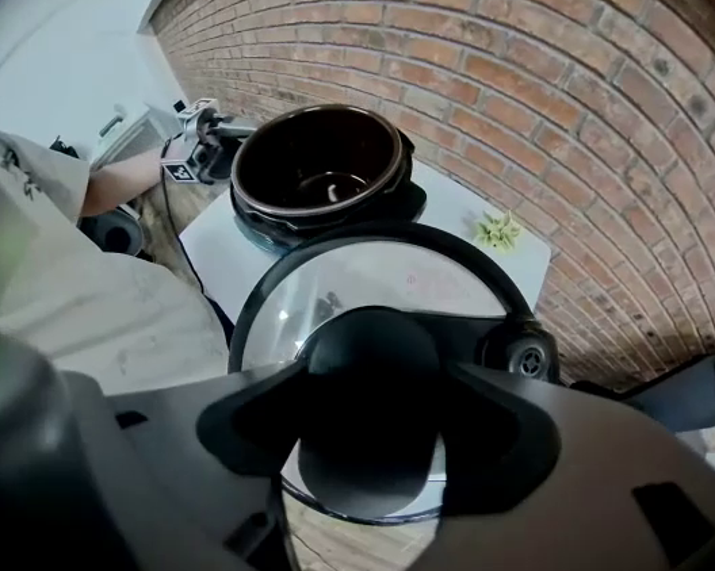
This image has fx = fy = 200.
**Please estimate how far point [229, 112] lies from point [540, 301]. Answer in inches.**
roughly 76.3in

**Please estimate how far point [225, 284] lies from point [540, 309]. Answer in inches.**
roughly 38.0in

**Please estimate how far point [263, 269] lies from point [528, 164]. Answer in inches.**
roughly 23.7in

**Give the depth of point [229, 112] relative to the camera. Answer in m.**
roughly 0.960m

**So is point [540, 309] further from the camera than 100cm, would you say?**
no

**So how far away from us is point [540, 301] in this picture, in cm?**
roughly 55.4cm

